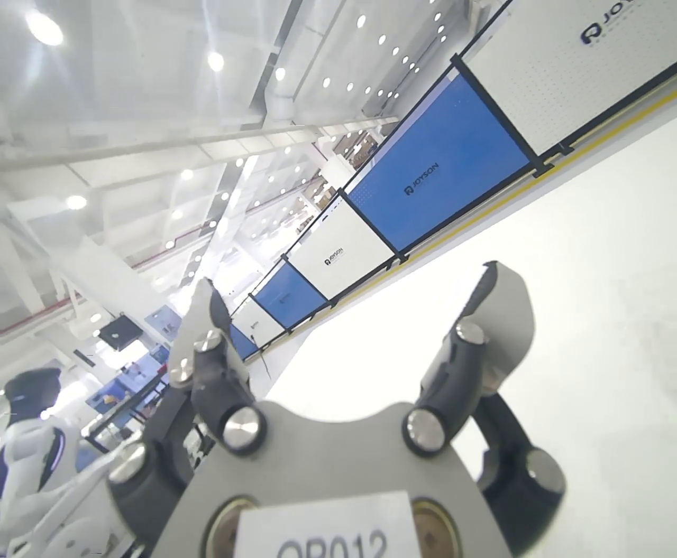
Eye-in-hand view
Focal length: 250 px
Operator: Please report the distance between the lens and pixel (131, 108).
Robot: 5.154 m
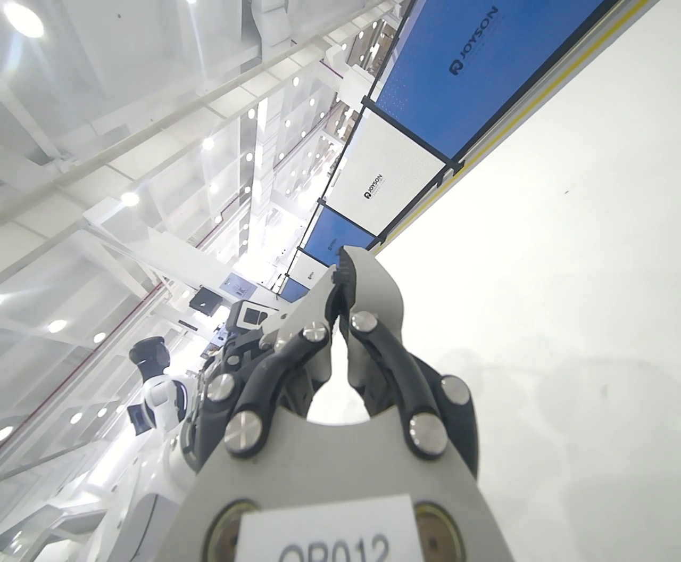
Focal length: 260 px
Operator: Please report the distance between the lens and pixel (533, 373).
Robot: 0.164 m
